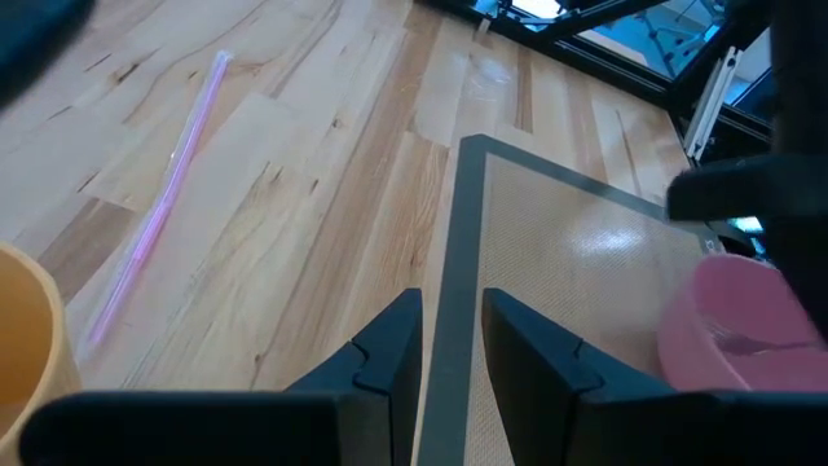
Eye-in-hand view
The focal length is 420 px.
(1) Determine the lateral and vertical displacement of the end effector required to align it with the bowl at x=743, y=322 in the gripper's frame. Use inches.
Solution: right by 10.4 in / down by 5.2 in
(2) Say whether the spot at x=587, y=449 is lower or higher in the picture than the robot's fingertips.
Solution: lower
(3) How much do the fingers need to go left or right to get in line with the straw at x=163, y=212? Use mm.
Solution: left by 168 mm
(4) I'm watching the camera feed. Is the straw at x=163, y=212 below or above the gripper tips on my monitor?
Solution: above
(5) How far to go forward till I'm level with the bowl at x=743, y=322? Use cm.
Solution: approx. 20.8 cm
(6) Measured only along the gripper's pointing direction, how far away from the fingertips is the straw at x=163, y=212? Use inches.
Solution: approx. 5.9 in
